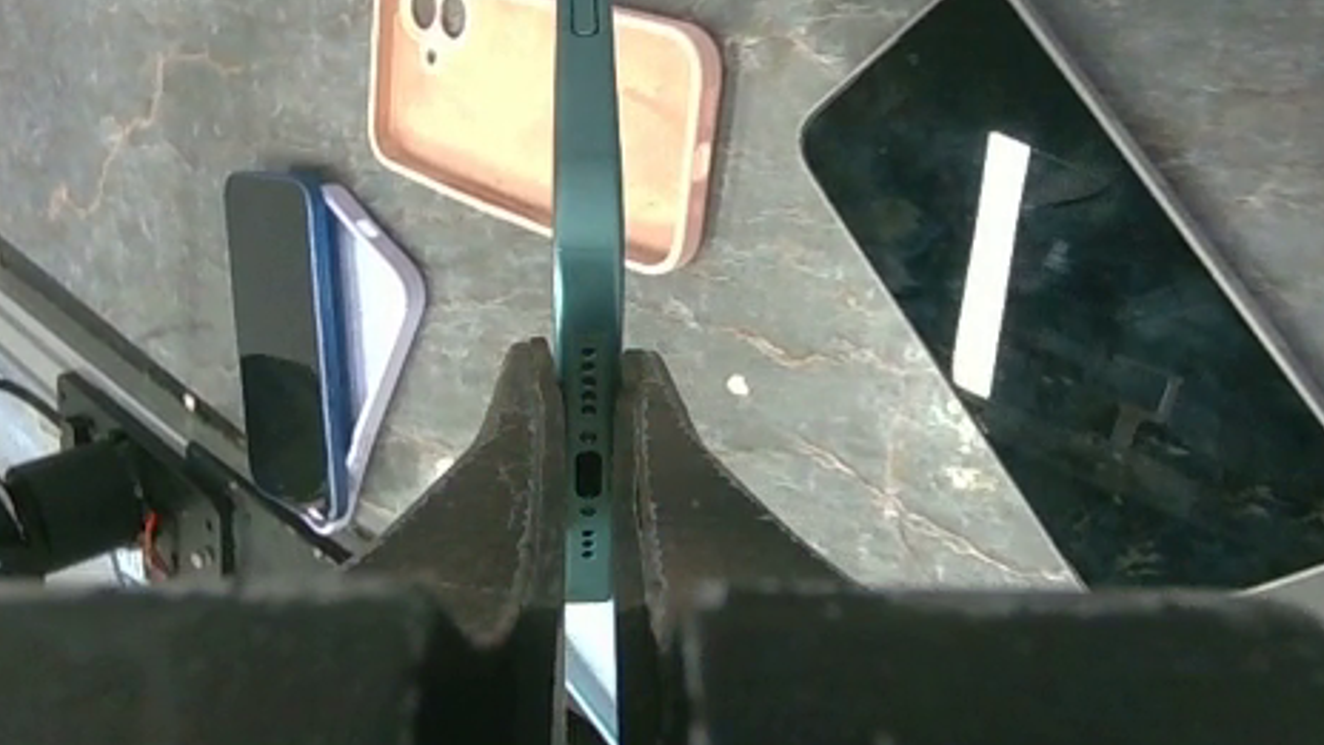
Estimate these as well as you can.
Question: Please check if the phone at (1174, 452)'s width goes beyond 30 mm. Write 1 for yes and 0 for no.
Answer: 1

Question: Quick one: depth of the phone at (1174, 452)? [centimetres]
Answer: 24.3

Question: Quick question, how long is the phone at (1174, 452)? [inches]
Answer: 5.7

